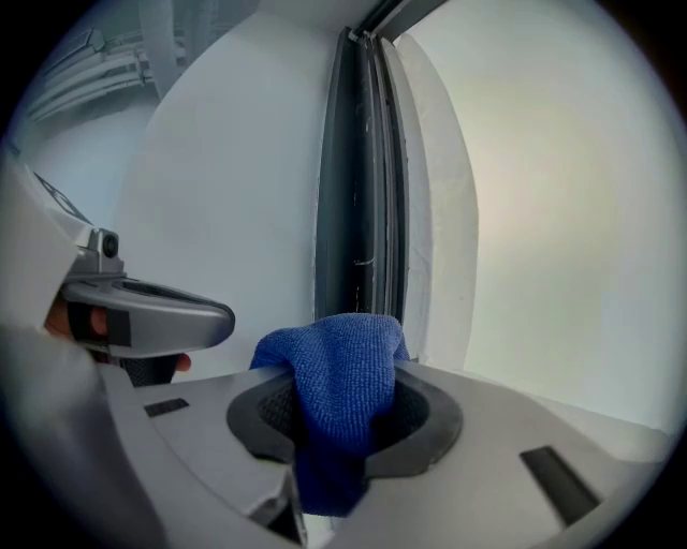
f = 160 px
Operator: Quick check: how far is the spot at pixel [447, 272] from the spot at pixel [332, 147]?
[a] 1.2 inches
[b] 2.3 inches
[c] 8.0 inches
[d] 4.2 inches
Robot: c
Operator: distance camera the spot at pixel [447, 272]
[a] 12.4 inches
[b] 3.4 inches
[c] 1.8 inches
[d] 6.5 inches
Robot: d
Operator: What distance separates the spot at pixel [332, 147] from the camera?
[a] 4.4 inches
[b] 6.6 inches
[c] 9.9 inches
[d] 2.9 inches
Robot: b
Operator: Looking at this photo, what's the depth of the spot at pixel [487, 225]?
[a] 4.9 inches
[b] 2.7 inches
Robot: a
Operator: How much distance separates the camera from the spot at pixel [419, 326]?
[a] 3.8 inches
[b] 6.9 inches
Robot: b
Operator: So how far away from us is the spot at pixel [215, 187] in this picture?
[a] 2.0 inches
[b] 9.6 inches
[c] 5.7 inches
[d] 3.4 inches
Robot: c
Operator: What is the distance between the spot at pixel [419, 326] and the spot at pixel [282, 154], measured point to point?
[a] 29.6 inches
[b] 17.9 inches
[c] 10.8 inches
[d] 49.1 inches
Robot: c
Operator: Quick one: depth of the spot at pixel [425, 263]?
[a] 6.9 inches
[b] 12.0 inches
Robot: a
